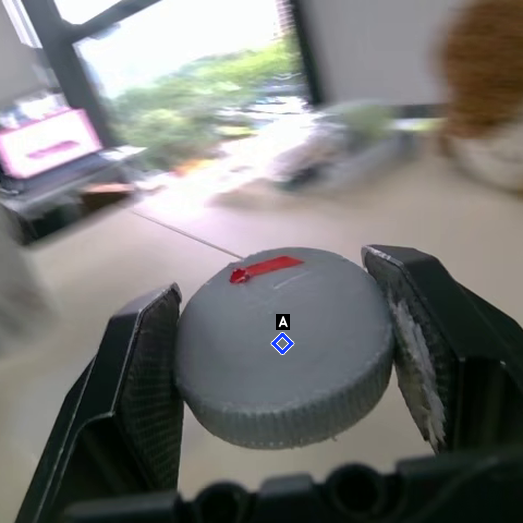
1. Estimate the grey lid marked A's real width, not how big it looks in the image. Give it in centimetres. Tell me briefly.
Approximately 4.1 cm.
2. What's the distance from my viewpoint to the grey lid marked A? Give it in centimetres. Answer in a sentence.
I'd say 8.1 cm.
